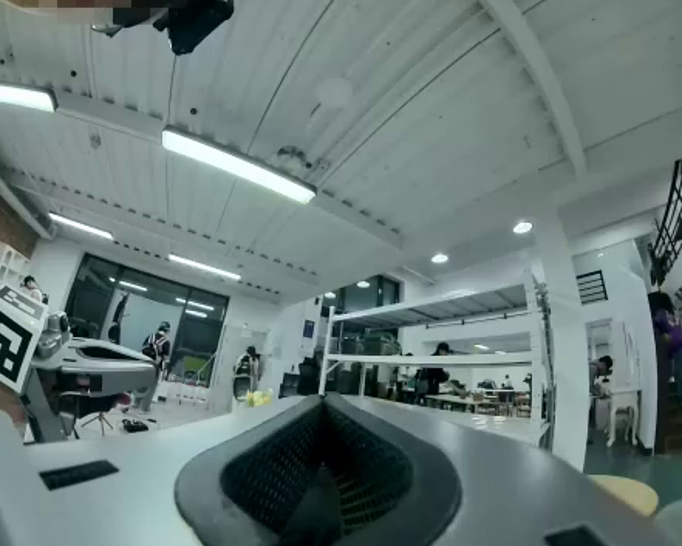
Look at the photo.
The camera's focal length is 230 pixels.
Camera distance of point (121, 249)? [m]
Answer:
3.830 meters.
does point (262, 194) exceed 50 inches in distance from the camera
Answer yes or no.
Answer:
yes
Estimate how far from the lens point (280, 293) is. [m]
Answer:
It's about 5.589 meters away.
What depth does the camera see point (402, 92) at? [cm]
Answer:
I'd estimate 128.5 centimeters.
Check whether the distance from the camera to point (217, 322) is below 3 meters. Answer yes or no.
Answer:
no
